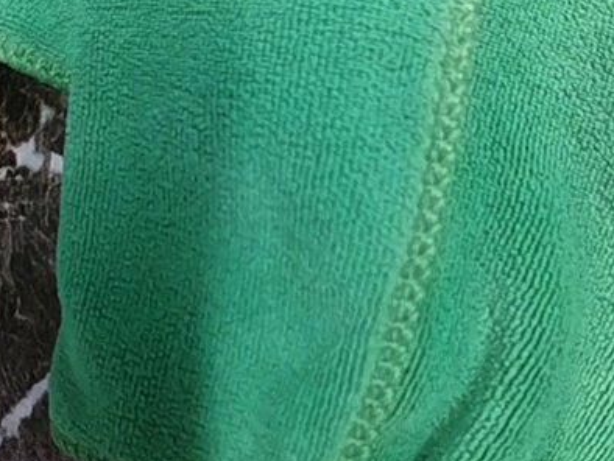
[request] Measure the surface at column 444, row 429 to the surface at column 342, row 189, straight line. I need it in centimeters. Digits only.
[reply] 4
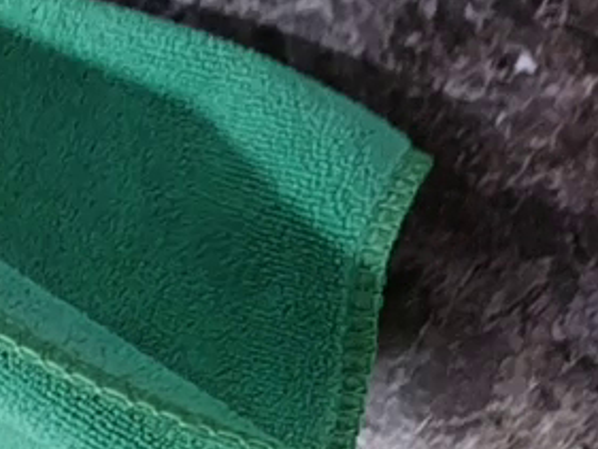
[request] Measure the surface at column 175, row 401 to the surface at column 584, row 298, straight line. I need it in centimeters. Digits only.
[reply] 9
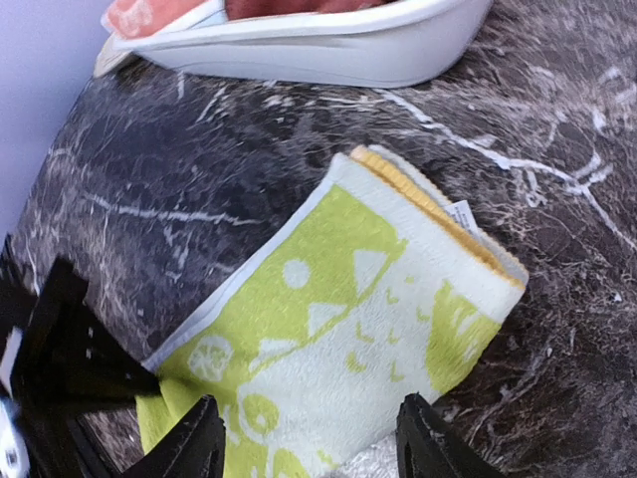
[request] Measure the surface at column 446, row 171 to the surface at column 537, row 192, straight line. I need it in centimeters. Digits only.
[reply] 5
